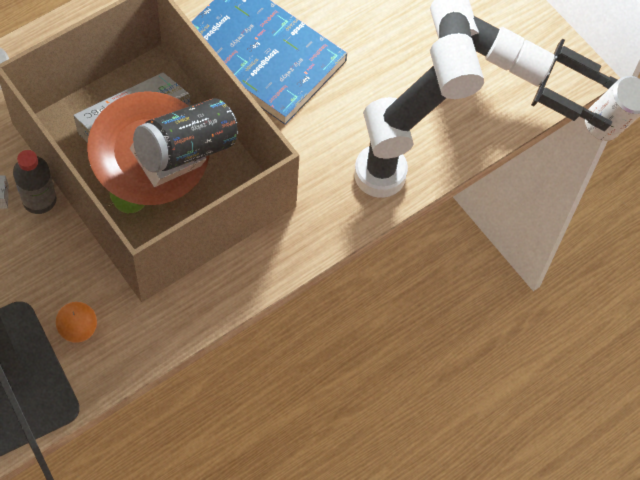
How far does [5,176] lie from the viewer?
2.150m

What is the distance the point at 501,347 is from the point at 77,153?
48.29 inches

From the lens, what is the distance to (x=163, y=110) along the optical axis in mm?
2152

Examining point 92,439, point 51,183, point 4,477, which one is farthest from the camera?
point 92,439

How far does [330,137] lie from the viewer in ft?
7.382

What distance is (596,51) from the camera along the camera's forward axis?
2.351 m

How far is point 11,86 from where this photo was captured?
81.38 inches

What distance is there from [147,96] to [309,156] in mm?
288

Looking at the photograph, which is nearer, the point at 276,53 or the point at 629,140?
the point at 276,53

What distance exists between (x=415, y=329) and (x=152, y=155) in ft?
3.904

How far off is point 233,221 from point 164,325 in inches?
7.70

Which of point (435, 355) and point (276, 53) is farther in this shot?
point (435, 355)

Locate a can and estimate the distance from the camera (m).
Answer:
[617, 108], 2.120 m

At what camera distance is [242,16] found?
2320 millimetres

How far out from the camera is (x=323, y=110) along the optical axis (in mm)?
2273

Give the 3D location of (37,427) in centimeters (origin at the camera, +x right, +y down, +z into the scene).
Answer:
(-42.2, 28.0, 199.0)

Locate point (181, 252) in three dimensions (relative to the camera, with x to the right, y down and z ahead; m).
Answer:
(-0.213, 0.019, 2.045)

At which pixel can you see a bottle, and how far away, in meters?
(34, 183), 2.076 meters

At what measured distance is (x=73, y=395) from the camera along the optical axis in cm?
201.5
